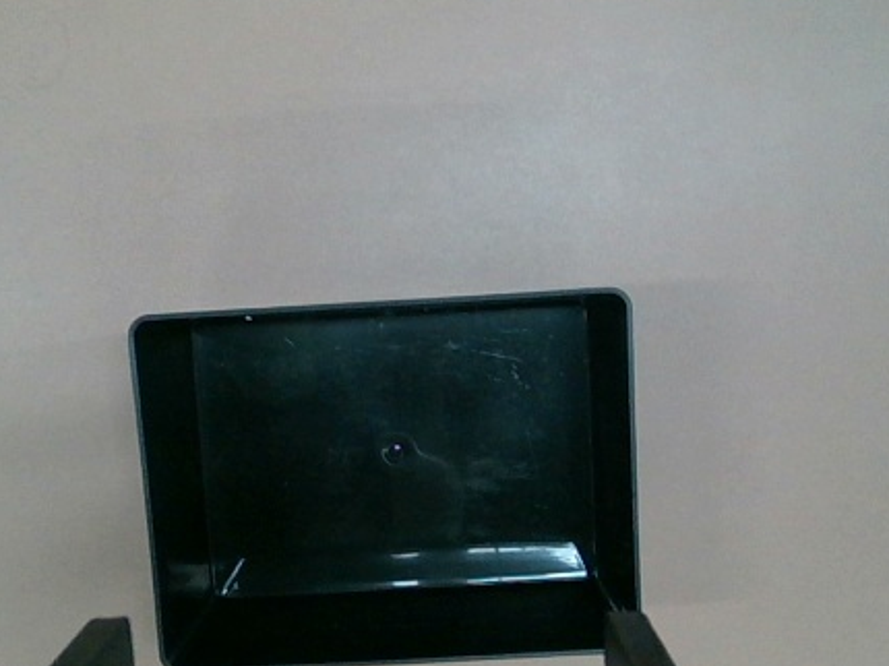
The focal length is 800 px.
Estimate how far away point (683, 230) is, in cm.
59.6
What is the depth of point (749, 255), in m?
0.596
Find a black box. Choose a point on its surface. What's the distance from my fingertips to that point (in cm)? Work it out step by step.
Where the fingertips would meet: pixel (370, 627), depth ≈ 16.4 cm
Black box: pixel (377, 621), depth ≈ 56.1 cm
Ahead = object depth - fingertip depth = 56.1 - 16.4 = 39.7 cm
Right of the fingertips ≈ -2.1 cm
Down from the fingertips ≈ 14.1 cm
Total distance = √(ahead² + right² + down²) = √(39.7² + (-2.1)² + 14.1²) = 42.2 cm
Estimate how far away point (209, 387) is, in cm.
61.3
